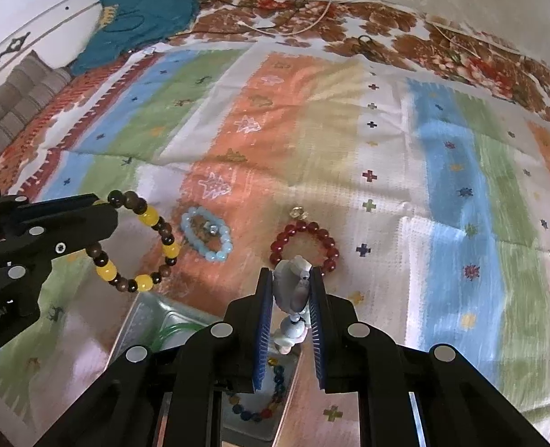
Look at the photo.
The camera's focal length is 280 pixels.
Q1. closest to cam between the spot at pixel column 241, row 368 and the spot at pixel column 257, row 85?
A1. the spot at pixel column 241, row 368

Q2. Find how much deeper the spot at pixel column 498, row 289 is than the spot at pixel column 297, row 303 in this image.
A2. 135 millimetres

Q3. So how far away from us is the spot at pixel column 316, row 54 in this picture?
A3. 543 millimetres

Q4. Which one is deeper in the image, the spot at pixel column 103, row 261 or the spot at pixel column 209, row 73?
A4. the spot at pixel column 209, row 73

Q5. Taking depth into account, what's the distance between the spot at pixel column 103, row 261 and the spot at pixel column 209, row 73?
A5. 502 millimetres

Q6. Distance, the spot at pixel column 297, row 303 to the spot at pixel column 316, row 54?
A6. 603 millimetres

